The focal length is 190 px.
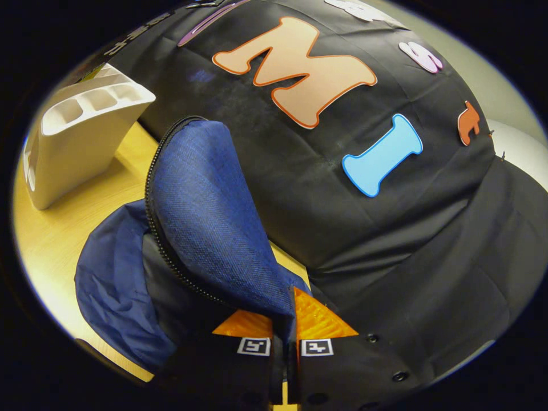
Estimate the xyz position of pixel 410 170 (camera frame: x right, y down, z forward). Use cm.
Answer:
(44.5, -13.4, 46.7)

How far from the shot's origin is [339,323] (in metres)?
0.080

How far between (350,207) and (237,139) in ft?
1.286

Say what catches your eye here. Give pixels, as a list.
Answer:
- white bookshelf [76,145]

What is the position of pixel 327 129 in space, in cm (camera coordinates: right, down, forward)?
(13.8, -22.8, 42.6)

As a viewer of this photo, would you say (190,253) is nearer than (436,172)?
Yes

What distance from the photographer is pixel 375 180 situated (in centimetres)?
48.1

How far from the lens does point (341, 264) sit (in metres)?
0.606

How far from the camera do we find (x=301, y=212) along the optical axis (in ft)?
1.730

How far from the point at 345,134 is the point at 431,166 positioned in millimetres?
374

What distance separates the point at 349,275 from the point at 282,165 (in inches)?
21.04

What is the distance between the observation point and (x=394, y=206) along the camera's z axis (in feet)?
1.697

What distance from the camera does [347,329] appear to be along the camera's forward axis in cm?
7.4

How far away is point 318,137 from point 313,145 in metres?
0.028

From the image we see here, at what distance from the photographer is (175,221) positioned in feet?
0.285

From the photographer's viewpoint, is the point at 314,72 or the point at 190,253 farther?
the point at 314,72

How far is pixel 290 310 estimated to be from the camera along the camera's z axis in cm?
9.5

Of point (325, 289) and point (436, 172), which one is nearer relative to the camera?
point (436, 172)
